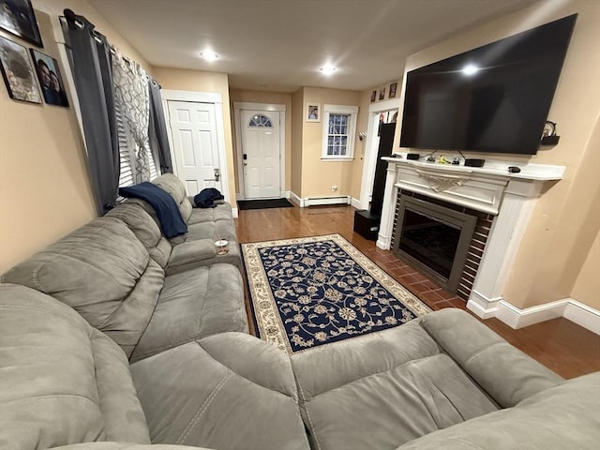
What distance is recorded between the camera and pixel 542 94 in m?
1.61

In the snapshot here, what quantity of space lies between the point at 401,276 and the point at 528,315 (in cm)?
100

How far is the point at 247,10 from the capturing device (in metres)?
1.90

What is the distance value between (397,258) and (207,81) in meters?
3.73

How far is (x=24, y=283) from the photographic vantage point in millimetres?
947

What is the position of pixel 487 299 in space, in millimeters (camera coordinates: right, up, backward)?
(1544, -612, -2002)

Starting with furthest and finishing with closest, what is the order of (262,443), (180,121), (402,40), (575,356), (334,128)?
(334,128), (180,121), (402,40), (575,356), (262,443)

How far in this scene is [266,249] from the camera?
3131 millimetres

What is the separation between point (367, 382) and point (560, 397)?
551mm

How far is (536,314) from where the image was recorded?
1.94 metres

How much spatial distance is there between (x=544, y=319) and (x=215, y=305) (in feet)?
8.39

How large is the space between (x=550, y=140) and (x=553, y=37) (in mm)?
627

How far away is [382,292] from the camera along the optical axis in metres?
2.31

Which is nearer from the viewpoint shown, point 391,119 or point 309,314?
point 309,314

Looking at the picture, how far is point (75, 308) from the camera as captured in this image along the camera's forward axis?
1021mm

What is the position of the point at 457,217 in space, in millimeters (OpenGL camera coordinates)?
(1448, 64, -2234)

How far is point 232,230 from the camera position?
8.59ft

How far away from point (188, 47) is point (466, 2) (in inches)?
103

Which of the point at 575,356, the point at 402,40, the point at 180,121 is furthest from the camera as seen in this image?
the point at 180,121

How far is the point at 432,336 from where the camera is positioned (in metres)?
1.20

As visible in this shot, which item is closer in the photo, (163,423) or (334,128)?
(163,423)

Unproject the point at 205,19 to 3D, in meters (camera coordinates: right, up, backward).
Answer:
(-0.80, 1.74, -2.06)

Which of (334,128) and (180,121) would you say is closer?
(180,121)
